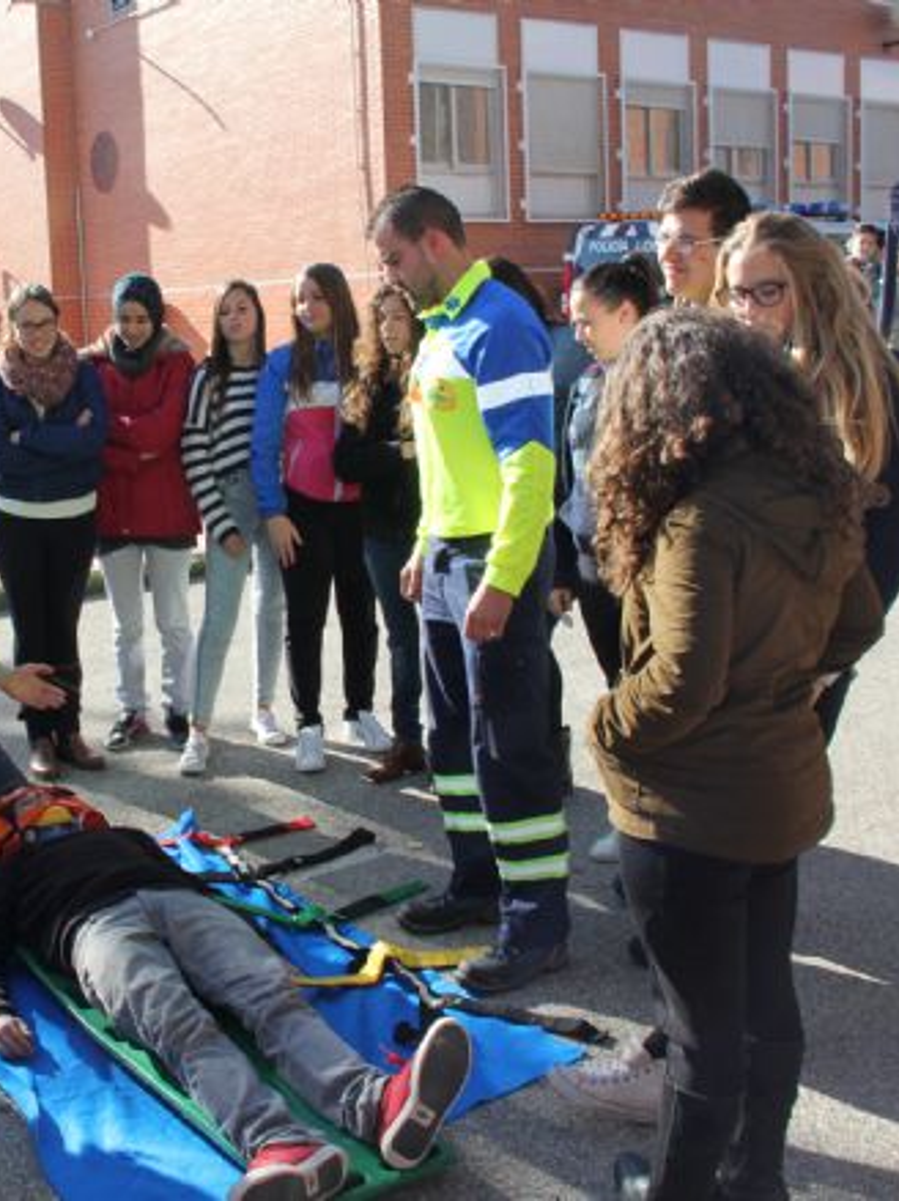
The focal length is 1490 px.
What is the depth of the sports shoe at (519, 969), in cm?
405.5
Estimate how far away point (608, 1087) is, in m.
3.412
